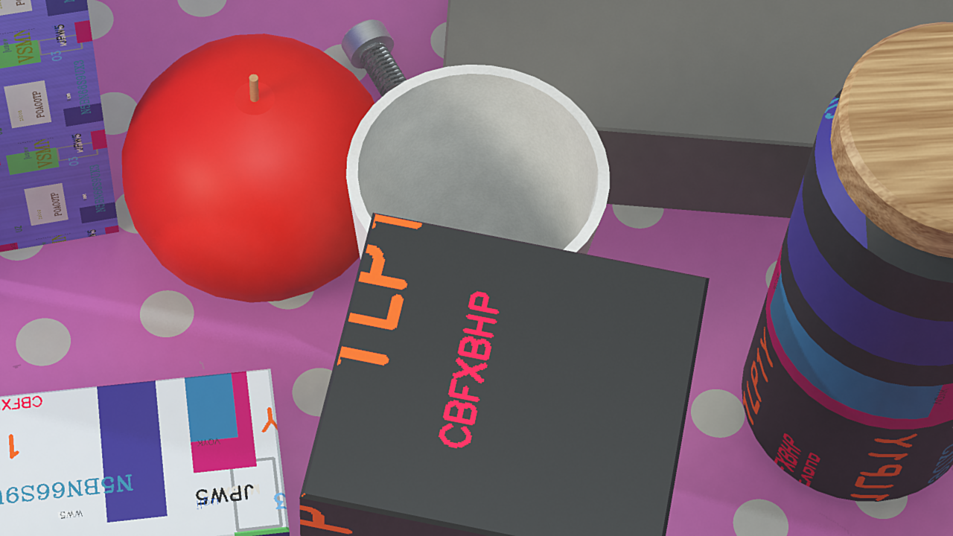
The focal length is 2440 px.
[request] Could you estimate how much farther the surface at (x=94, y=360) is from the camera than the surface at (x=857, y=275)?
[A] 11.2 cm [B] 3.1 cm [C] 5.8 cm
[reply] [A] 11.2 cm
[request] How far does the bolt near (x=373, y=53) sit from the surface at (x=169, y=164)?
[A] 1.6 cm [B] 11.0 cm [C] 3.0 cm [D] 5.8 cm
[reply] [B] 11.0 cm
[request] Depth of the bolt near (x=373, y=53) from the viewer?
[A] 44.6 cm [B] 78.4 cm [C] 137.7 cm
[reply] [B] 78.4 cm
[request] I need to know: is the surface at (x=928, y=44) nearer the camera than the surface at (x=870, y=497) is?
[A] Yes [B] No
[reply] [A] Yes
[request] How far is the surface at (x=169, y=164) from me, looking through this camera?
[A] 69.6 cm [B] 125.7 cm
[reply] [A] 69.6 cm
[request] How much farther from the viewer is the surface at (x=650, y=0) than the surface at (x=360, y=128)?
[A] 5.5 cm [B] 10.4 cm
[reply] [B] 10.4 cm
